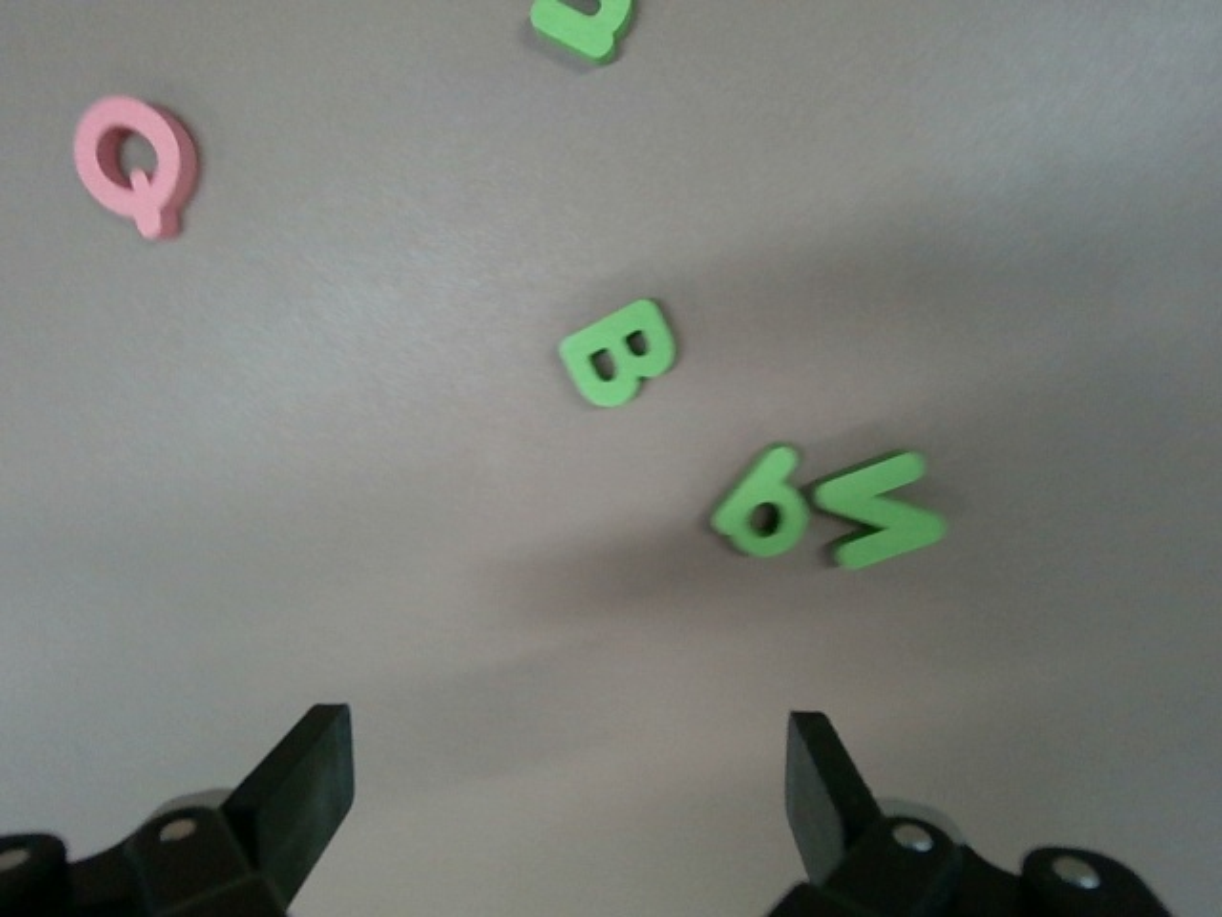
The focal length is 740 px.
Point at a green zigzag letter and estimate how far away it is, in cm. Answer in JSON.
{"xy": [898, 526], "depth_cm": 22.4}
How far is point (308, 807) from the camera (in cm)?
13.0
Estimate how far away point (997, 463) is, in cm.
22.5
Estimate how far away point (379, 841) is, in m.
0.272
